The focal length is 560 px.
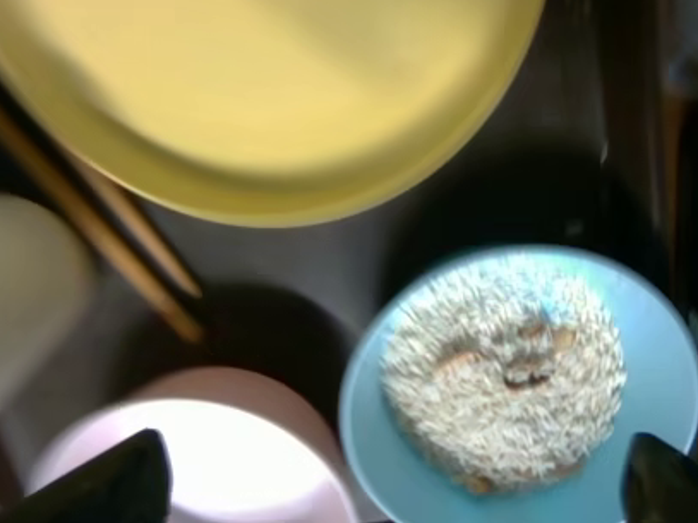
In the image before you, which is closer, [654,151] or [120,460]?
[120,460]

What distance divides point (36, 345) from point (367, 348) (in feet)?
0.36

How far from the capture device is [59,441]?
26.0 cm

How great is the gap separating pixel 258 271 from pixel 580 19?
5.97 inches

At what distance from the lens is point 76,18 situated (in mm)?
201

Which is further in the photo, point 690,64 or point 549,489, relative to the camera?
point 549,489

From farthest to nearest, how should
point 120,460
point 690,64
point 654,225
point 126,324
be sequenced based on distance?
point 126,324, point 654,225, point 690,64, point 120,460

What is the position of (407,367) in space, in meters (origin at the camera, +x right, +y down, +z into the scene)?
(0.023, 0.042, 0.218)

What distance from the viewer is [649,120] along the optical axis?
0.644 ft

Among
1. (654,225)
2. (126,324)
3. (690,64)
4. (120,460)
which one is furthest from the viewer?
(126,324)

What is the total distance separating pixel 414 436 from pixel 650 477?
15.4cm

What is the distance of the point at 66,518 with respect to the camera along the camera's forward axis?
0.217 feet

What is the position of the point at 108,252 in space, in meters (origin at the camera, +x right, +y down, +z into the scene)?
(-0.095, -0.003, 0.228)

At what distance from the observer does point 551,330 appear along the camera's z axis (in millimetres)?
215

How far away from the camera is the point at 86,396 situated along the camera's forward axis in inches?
9.90

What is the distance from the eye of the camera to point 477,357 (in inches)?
8.54

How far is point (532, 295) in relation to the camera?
8.44 inches

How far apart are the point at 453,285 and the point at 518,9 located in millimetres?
100

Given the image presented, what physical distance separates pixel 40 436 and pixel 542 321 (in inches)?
8.99

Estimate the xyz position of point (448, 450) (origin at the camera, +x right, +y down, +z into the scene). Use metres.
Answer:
(0.041, 0.078, 0.225)

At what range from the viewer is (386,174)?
0.665ft

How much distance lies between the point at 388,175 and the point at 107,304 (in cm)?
12.9
